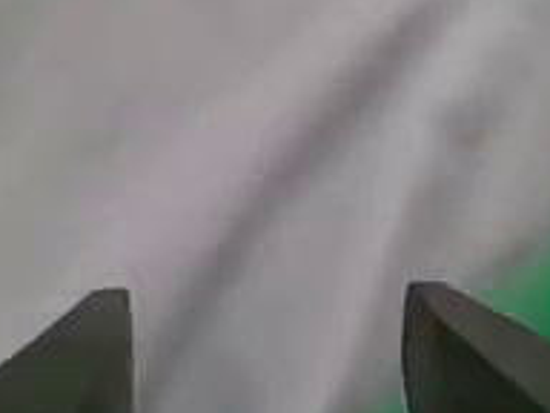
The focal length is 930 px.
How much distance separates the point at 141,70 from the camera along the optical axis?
0.735 ft

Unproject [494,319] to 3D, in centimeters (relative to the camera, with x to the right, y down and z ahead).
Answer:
(2.2, 1.1, 9.6)

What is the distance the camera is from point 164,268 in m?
0.22

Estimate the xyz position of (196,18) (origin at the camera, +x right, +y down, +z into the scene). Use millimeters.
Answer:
(-20, -46, 228)

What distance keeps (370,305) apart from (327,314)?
11mm

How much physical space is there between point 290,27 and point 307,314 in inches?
2.81

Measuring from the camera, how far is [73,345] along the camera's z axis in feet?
0.28

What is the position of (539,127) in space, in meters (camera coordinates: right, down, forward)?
(0.068, -0.021, 0.250)

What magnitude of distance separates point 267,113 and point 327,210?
28 mm

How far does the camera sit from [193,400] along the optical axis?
0.22m

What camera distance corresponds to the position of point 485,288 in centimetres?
24.4

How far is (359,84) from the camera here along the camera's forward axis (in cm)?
23.8

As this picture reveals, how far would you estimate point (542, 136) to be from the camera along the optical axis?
250mm

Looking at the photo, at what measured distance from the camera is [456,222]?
0.24m

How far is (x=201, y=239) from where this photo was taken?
22.6 centimetres

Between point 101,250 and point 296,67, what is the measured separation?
6.6 cm

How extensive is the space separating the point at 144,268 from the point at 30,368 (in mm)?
143

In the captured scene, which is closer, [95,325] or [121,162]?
[95,325]

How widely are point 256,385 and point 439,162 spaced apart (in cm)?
7.3
